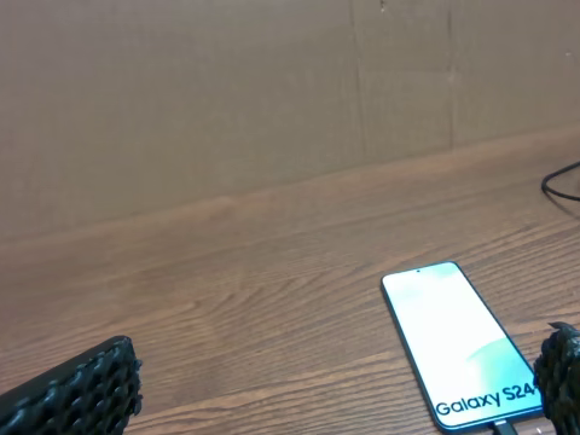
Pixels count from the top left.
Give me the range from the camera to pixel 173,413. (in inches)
11.7 inches
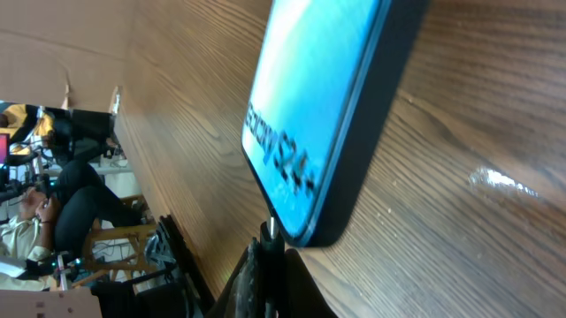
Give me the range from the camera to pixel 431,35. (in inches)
8.2 inches
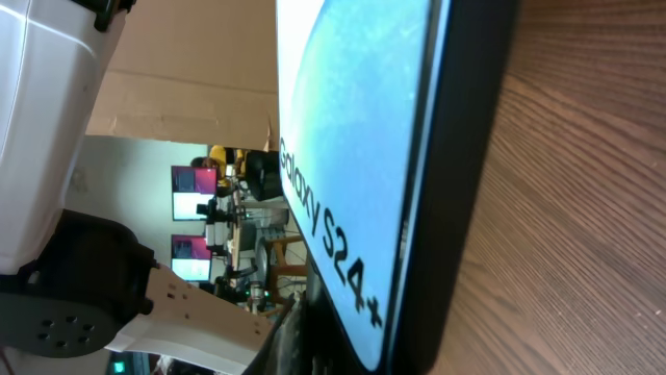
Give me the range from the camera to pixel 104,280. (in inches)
9.8 inches
